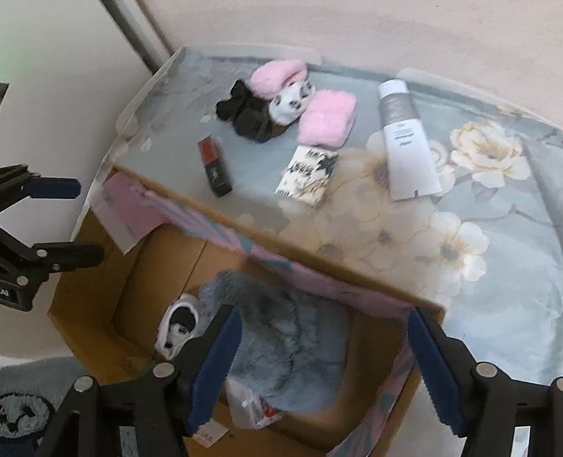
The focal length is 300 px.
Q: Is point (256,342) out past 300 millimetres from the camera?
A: No.
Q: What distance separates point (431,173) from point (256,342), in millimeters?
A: 220
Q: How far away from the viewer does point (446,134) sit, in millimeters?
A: 283
